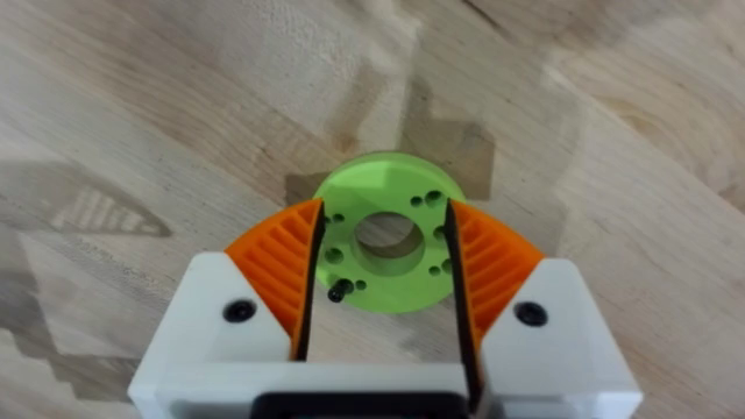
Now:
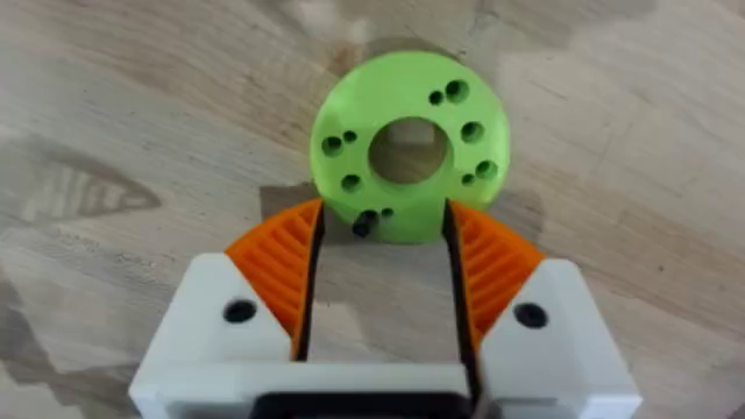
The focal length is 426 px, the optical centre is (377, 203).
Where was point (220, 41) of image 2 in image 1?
[244, 116]
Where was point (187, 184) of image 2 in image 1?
[196, 223]
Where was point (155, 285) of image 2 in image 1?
[155, 298]
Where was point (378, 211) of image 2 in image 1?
[354, 281]
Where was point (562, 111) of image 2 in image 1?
[528, 224]
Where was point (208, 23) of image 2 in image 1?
[236, 101]
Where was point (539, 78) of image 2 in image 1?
[512, 194]
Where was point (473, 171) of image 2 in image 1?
[439, 265]
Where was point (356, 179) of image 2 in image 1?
[338, 253]
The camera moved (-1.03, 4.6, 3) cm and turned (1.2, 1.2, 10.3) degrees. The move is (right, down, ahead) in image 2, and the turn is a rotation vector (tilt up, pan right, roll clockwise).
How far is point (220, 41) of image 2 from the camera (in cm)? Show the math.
Same point in image 1: (244, 116)
Lens distortion: small
With the camera's turn undone = (244, 116) rotated by (-1.2, -1.2, -10.3) degrees = (222, 151)
Parallax in y = 151 - 41 = 110 px
Pixels from centre = 151 - 203 = -52 px
Depth = (focal length · move down - pixels from centre · move ahead) / parallax = (426 · 4.6 - (-52) · 3) / 110 = (1959.6 - (-156)) / 110 = 2115.6 / 110 = 19.2 cm
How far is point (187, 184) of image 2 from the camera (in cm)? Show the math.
Same point in image 1: (196, 223)
Lens distortion: small
With the camera's turn undone = (196, 223) rotated by (-1.2, -1.2, -10.3) degrees = (192, 265)
Parallax in y = 265 - 184 = 81 px
Pixels from centre = 265 - 203 = 62 px
Depth = (focal length · move down - pixels from centre · move ahead) / parallax = (426 · 4.6 - 62 · 3) / 81 = (1959.6 - 186) / 81 = 1773.6 / 81 = 21.9 cm
